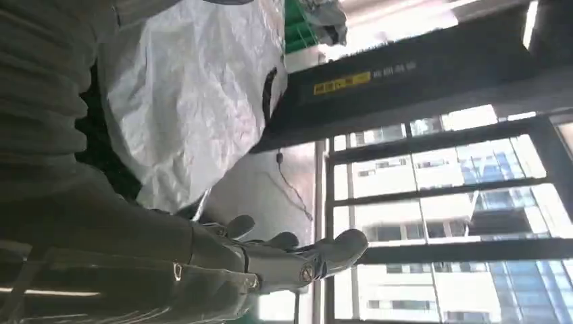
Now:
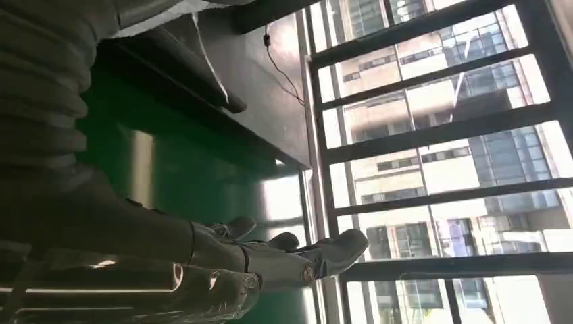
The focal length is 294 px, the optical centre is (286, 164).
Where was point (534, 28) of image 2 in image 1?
[552, 162]
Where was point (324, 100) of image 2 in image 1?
[337, 198]
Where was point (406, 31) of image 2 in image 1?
[422, 144]
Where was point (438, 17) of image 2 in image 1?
[454, 136]
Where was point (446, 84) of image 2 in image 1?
[462, 196]
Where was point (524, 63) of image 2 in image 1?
[544, 192]
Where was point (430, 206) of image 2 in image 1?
out of view
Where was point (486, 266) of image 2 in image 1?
out of view
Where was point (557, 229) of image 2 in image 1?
out of view
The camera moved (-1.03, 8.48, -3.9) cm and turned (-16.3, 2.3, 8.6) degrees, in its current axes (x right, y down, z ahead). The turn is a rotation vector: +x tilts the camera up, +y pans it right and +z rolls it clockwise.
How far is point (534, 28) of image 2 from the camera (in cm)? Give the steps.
Same point in image 1: (552, 162)
Lens distortion: small
With the camera's turn undone = (552, 162) rotated by (16.3, -2.3, -8.6) degrees = (537, 37)
Parallax in y = 37 − 28 = 9 px, too small to triangulate
Estimated depth ≈ 238.6 cm
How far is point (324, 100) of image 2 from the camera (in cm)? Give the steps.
Same point in image 1: (337, 198)
Lens distortion: small
With the camera's turn undone = (337, 198) rotated by (16.3, -2.3, -8.6) degrees = (324, 107)
Parallax in y = 107 − 100 = 7 px, too small to triangulate
Estimated depth ≈ 340.3 cm
